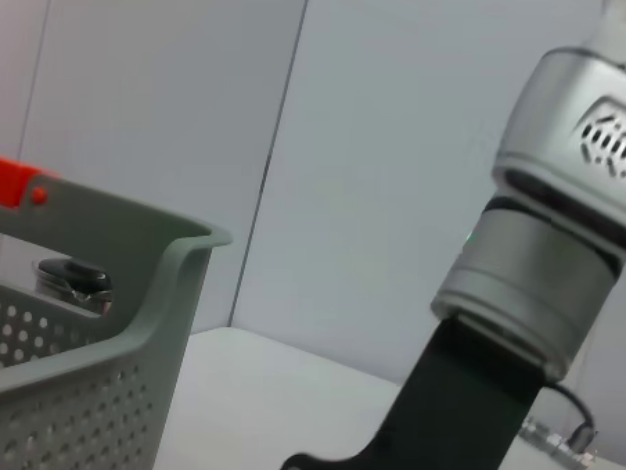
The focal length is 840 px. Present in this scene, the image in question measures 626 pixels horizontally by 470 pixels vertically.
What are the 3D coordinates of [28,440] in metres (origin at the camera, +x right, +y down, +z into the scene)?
(-0.093, 0.067, 0.277)

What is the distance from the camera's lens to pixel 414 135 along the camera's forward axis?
35.96 inches

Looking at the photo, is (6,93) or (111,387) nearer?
(111,387)

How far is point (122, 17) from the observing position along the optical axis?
0.68m

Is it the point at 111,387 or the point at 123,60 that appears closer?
the point at 111,387

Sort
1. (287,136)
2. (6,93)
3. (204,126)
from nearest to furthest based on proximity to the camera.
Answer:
(6,93) → (204,126) → (287,136)

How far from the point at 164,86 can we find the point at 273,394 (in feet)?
0.98

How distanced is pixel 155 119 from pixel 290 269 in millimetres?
278

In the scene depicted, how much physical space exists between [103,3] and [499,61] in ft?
1.39

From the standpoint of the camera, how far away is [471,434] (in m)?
0.33

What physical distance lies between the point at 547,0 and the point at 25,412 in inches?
29.35

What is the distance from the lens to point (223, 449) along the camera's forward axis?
63.7 centimetres

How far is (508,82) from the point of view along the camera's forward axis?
2.892ft

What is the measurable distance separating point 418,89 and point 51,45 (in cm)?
42.2

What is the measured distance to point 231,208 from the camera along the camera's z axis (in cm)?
91.8

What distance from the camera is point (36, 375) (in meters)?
0.26

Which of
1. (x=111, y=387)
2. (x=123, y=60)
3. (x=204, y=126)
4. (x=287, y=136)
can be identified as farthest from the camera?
(x=287, y=136)

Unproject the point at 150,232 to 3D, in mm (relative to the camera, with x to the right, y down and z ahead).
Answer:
(-78, -1, 407)

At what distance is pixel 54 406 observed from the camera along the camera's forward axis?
282mm

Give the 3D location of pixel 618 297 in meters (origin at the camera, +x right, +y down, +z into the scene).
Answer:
(0.311, 0.064, 0.860)

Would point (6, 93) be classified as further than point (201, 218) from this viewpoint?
No

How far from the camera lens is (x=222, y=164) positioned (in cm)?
87.5

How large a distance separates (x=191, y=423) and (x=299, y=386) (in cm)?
17.9
